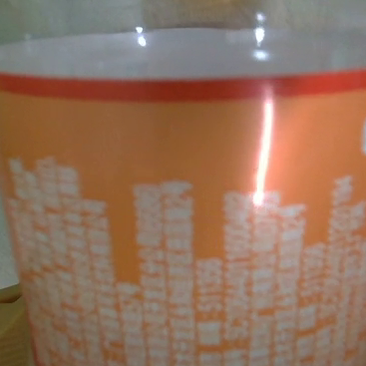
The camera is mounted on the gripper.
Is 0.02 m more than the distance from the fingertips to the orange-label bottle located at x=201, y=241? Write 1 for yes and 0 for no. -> 0
